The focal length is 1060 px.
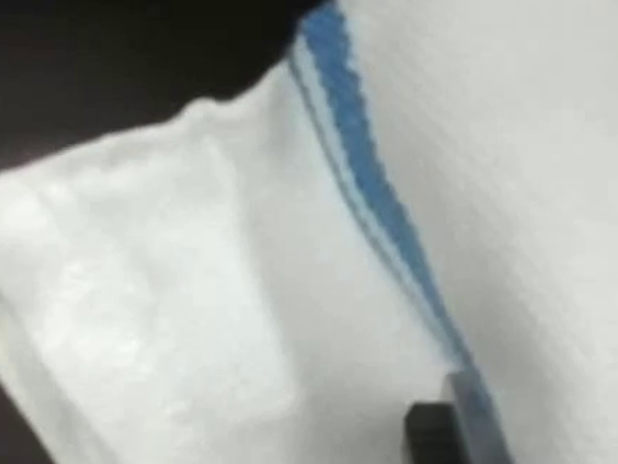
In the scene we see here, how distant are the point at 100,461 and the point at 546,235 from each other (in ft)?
0.318

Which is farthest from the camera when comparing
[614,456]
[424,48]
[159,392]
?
[159,392]

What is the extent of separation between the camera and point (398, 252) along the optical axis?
147 mm

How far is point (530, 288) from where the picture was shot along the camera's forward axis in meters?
0.124

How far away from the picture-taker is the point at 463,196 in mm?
131

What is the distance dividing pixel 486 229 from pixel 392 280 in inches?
1.31

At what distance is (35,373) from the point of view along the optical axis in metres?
0.186

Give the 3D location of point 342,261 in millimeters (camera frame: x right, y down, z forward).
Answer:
(5, 5, 166)

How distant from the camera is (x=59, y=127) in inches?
7.58

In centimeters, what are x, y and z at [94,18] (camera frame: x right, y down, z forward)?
(-3.5, -3.5, 17.9)

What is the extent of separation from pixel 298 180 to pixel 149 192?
0.096 feet

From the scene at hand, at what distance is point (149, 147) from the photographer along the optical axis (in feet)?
0.600

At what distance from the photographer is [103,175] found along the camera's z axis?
184mm

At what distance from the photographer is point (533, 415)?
0.402 feet

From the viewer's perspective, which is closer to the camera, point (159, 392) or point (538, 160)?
point (538, 160)

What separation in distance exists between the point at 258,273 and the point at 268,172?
0.017 meters

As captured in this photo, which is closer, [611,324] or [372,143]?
[611,324]

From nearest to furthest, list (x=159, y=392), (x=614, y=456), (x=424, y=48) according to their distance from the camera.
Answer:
(x=614, y=456), (x=424, y=48), (x=159, y=392)

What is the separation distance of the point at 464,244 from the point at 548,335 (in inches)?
0.66

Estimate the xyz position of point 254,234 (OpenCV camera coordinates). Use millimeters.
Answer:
(-9, 1, 177)

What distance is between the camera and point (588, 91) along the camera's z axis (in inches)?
5.17

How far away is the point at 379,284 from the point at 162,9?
0.189ft

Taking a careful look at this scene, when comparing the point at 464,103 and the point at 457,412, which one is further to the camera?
the point at 457,412
